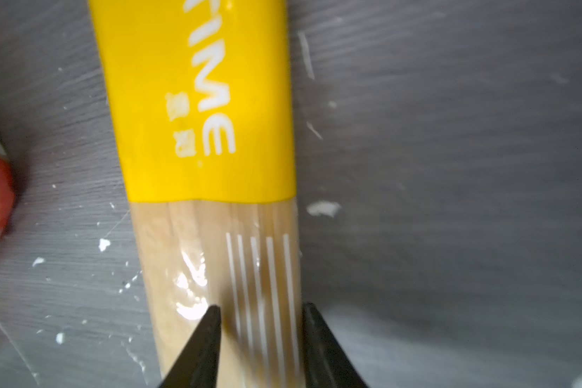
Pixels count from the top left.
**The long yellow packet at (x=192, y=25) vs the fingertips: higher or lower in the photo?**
higher

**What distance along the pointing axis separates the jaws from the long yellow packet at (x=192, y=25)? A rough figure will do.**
3 centimeters

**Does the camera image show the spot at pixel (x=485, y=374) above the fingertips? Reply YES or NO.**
NO

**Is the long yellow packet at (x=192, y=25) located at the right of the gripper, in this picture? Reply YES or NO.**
NO

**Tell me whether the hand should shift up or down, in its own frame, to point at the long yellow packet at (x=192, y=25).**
up

